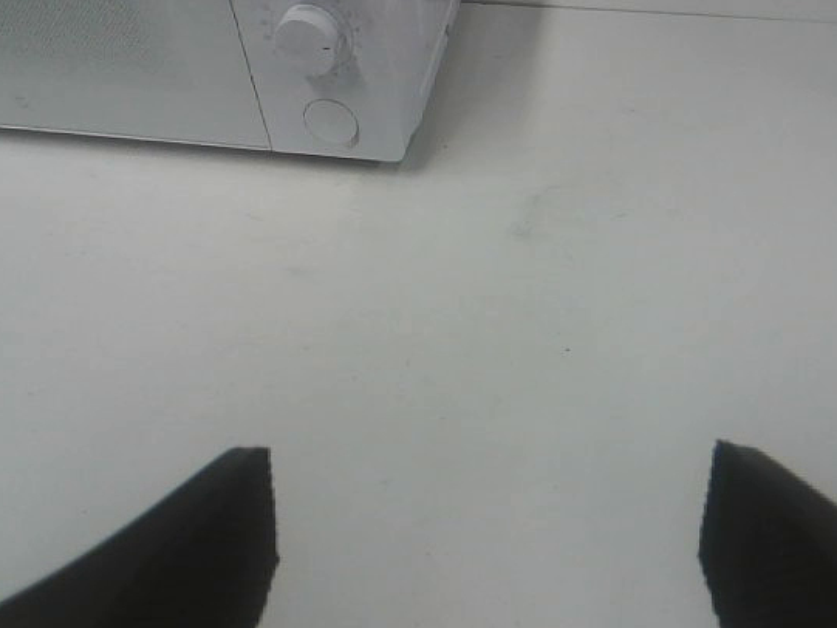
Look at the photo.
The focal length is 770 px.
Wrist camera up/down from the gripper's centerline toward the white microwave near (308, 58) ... Up.
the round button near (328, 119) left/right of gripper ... Left.
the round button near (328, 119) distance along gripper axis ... 41.5 centimeters.
